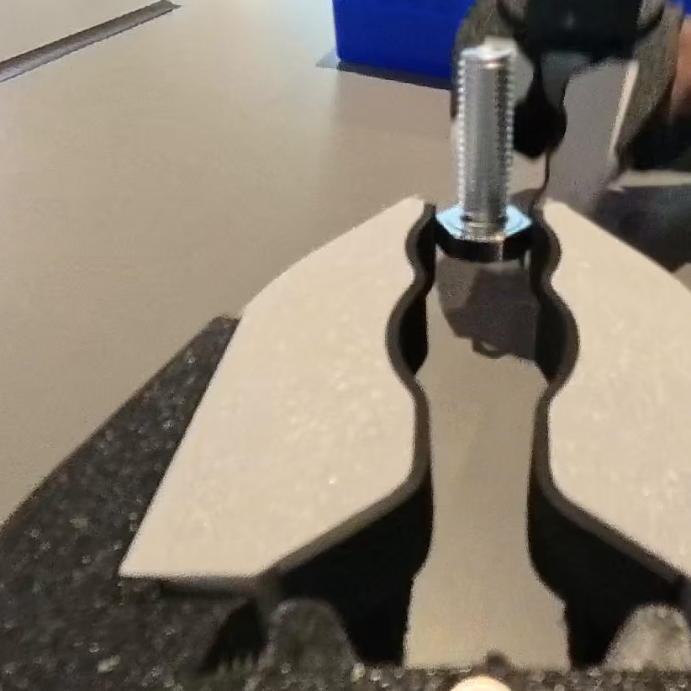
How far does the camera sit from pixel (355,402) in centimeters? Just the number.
8.4
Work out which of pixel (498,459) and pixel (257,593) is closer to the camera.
pixel (257,593)
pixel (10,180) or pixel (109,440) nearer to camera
pixel (109,440)
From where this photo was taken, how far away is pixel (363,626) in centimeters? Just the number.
19.7
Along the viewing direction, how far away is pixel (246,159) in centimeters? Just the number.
41.0
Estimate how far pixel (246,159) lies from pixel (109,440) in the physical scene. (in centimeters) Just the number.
34.9
